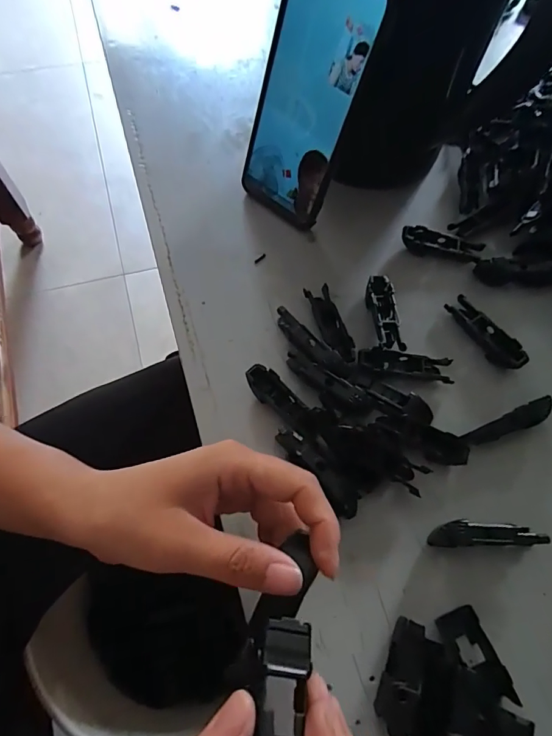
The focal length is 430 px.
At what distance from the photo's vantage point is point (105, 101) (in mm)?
1300

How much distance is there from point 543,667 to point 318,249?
33.3 centimetres

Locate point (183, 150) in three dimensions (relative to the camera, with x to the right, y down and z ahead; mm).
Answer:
(-90, -212, 417)

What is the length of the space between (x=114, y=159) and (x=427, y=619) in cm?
127.6

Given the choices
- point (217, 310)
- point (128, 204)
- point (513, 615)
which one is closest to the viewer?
point (513, 615)

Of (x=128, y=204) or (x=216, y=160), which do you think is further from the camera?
(x=128, y=204)

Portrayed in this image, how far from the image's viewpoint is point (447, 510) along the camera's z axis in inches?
11.43

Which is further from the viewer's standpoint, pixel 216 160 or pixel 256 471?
pixel 216 160

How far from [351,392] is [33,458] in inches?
7.87

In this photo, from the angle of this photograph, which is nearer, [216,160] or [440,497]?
[440,497]

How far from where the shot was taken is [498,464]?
0.301 meters

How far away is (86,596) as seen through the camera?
0.462 meters

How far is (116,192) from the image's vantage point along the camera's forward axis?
3.595 ft

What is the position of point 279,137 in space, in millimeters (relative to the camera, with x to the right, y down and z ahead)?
(3, -185, 345)

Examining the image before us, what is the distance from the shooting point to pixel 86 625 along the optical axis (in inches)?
17.84

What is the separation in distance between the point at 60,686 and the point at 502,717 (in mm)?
399

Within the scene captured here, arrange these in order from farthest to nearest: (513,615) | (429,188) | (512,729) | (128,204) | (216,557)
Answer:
(128,204) > (429,188) > (513,615) > (512,729) > (216,557)

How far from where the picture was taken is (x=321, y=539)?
0.187 meters

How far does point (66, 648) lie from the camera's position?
43.3 cm

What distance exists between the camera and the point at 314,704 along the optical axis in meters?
0.157

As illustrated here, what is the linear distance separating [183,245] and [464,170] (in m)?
0.271

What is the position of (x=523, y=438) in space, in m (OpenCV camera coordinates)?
(0.179, 0.051, 0.307)

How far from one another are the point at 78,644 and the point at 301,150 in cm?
52.5
